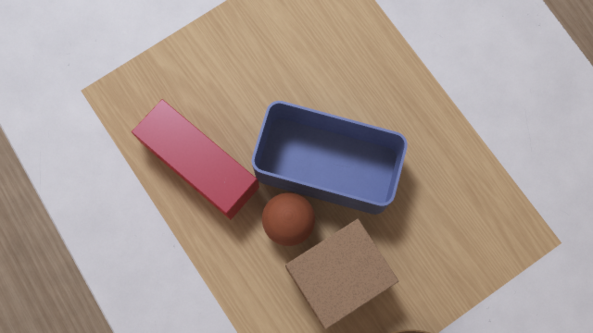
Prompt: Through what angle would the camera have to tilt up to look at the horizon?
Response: Roughly 78°.

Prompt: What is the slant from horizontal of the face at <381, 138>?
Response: Roughly 90°.

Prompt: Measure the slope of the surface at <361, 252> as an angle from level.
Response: Roughly 0°.

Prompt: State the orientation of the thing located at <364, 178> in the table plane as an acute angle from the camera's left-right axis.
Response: Roughly 16°.

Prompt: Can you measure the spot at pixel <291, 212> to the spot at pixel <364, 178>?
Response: Roughly 10.8 centimetres.

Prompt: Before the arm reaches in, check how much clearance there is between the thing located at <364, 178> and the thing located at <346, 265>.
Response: Roughly 1.9 centimetres.

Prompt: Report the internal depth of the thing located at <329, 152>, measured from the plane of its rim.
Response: Roughly 5.7 centimetres.

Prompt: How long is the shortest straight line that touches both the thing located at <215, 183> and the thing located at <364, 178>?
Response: Roughly 0.5 centimetres.

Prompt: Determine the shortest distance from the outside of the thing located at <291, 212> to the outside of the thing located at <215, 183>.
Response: Roughly 2.3 centimetres.

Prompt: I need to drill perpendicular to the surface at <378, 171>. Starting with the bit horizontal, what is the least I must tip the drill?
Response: Roughly 90°.

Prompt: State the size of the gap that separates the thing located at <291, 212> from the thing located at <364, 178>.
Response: Roughly 0.6 centimetres.

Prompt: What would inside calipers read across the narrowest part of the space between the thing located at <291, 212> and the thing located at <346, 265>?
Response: Roughly 1.3 centimetres.

